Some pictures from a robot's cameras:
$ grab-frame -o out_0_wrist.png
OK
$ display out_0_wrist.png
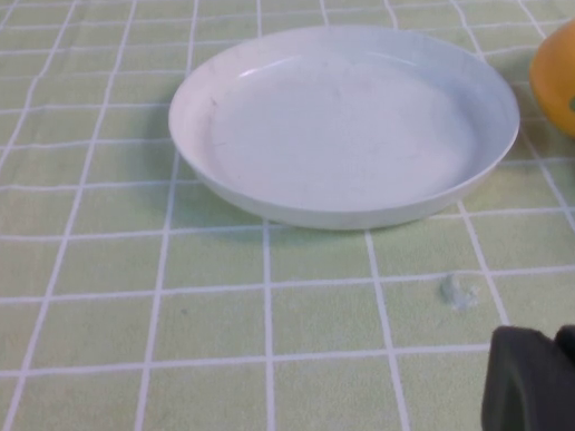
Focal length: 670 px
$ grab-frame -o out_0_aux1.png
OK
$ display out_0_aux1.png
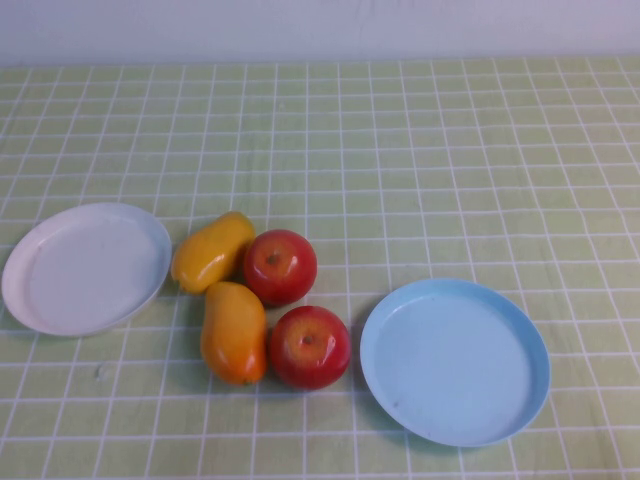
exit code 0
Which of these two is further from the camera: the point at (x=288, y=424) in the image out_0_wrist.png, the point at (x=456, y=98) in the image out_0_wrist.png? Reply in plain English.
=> I'd go with the point at (x=456, y=98) in the image out_0_wrist.png.
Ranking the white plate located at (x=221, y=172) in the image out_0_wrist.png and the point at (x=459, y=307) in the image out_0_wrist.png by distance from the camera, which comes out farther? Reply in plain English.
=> The white plate located at (x=221, y=172) in the image out_0_wrist.png is further.
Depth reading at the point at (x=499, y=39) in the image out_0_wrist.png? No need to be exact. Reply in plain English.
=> The depth is 0.46 m.
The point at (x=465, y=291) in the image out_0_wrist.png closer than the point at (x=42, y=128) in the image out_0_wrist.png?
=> Yes.
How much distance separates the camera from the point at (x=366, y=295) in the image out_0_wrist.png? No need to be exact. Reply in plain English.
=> That's 0.29 m.
